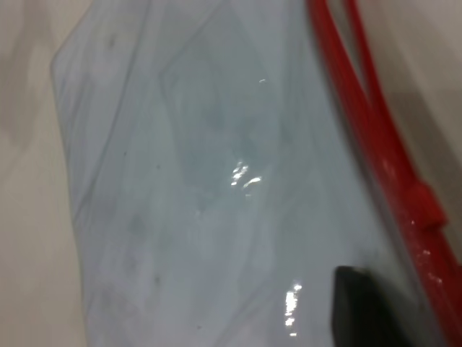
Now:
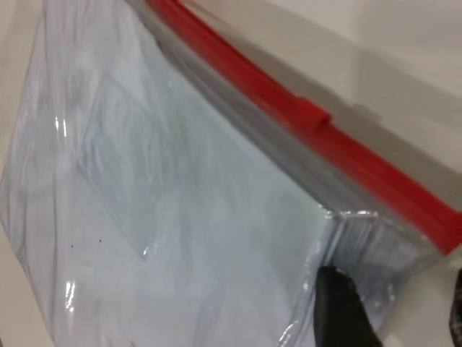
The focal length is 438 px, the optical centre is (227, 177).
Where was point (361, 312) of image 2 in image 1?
on the gripper
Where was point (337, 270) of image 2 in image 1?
on the gripper
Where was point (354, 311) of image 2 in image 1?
on the gripper
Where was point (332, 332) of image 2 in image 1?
on the gripper
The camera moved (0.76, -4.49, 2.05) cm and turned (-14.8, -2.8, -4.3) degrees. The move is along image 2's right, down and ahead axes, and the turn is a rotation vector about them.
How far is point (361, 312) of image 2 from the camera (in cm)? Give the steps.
Same point in image 1: it moves with the camera, so can't triangulate
Depth ≈ 9.9 cm
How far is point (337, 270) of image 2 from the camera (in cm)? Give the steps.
Same point in image 1: it moves with the camera, so can't triangulate
Depth ≈ 12.0 cm
